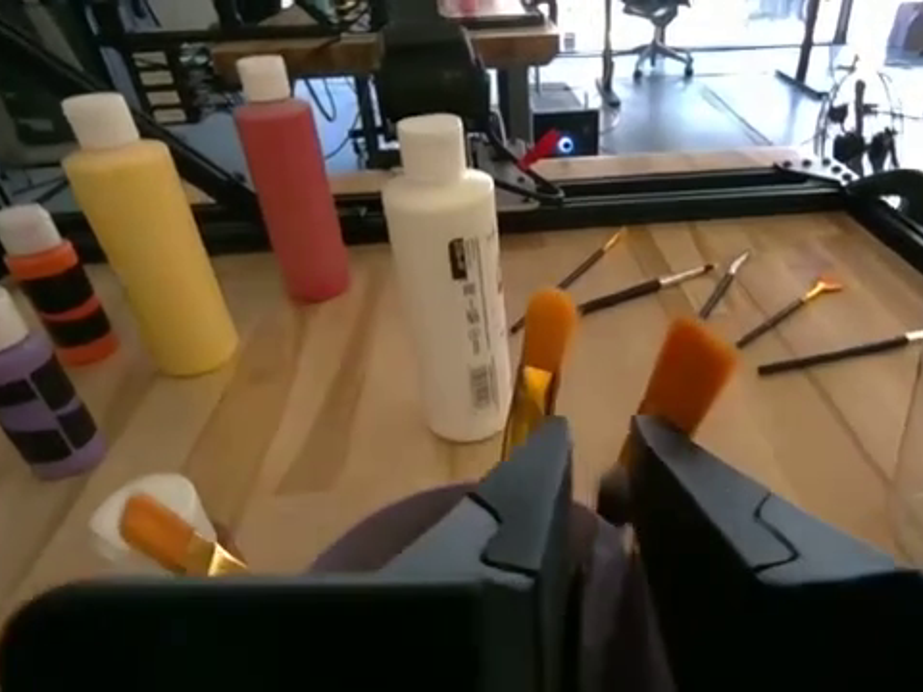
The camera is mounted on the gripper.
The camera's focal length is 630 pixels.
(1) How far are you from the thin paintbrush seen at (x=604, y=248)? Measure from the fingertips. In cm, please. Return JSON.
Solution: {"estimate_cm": 41.3}
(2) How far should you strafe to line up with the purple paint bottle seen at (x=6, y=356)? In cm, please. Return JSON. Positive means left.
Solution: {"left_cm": 25.9}
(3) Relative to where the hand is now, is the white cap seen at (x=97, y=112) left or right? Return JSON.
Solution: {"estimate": "left"}
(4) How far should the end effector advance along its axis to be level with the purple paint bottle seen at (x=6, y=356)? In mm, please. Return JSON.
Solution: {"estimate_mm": 164}
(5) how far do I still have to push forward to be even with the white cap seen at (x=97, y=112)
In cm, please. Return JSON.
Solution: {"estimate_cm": 23.7}
